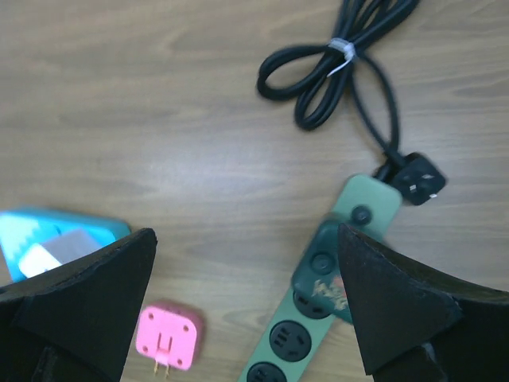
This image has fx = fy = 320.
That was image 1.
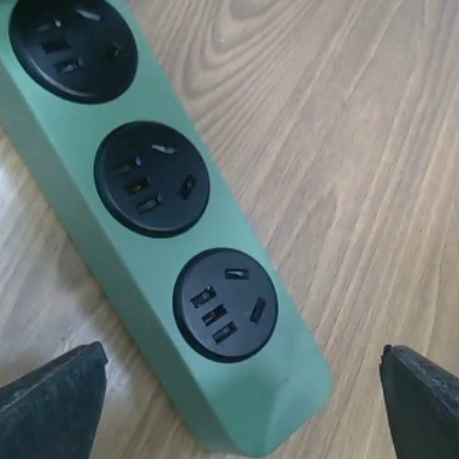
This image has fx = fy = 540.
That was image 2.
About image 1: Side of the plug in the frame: right.
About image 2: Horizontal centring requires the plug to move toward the right.
